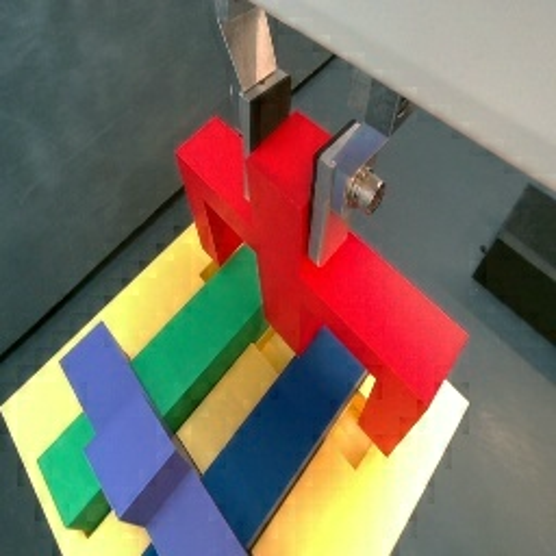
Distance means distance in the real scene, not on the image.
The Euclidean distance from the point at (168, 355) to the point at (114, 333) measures 64 mm.
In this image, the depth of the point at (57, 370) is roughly 244 mm.
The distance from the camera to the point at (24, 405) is 234 mm.
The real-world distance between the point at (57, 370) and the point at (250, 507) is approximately 162 mm.
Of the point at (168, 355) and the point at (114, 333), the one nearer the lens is the point at (168, 355).
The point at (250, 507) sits 181 mm from the camera.
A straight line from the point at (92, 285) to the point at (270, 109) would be 270 mm long.
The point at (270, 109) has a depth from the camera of 142 mm.
